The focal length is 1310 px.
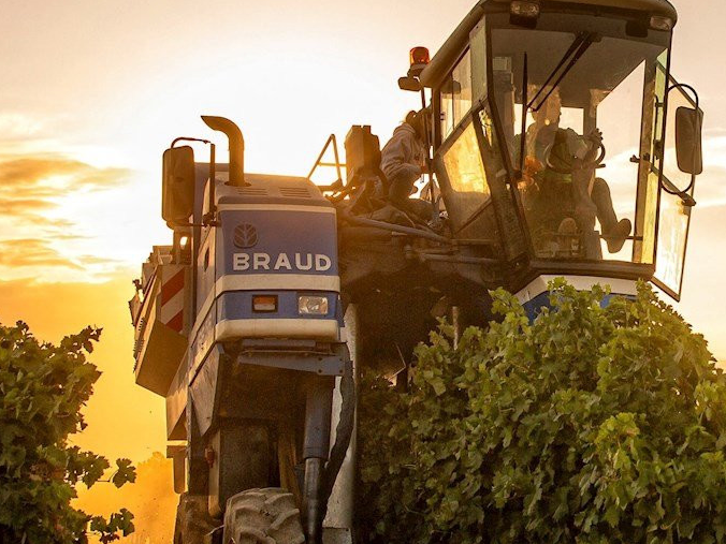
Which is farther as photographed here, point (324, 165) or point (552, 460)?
point (324, 165)

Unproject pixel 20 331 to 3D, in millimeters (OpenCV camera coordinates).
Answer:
(-2248, 406, 9335)

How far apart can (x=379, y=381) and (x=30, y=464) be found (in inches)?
138

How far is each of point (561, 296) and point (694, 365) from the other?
1.25 metres

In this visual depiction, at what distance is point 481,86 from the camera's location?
1041 cm

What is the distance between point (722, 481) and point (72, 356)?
14.3ft

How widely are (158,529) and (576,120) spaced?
20503 mm

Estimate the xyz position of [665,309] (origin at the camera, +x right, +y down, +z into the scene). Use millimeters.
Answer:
(2142, 261, 9152)

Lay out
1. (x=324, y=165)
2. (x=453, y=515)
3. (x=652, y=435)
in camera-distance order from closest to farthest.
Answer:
(x=652, y=435) → (x=453, y=515) → (x=324, y=165)

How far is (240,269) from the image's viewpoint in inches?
374

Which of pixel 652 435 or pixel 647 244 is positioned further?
pixel 647 244

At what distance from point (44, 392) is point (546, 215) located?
12.7 feet

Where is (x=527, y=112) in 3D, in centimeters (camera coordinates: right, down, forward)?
(129, -126, 1030)

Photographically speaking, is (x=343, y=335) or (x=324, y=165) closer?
(x=343, y=335)

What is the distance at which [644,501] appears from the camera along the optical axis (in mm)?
8018

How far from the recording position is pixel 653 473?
304 inches

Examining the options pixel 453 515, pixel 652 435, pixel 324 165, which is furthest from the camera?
pixel 324 165

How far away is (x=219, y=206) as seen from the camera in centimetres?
964

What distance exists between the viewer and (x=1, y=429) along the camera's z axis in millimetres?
8707

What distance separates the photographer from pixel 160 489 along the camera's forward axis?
28194 millimetres

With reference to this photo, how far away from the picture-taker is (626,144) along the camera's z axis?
408 inches

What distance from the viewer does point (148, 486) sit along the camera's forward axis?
29.9 meters

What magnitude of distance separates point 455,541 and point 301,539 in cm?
158
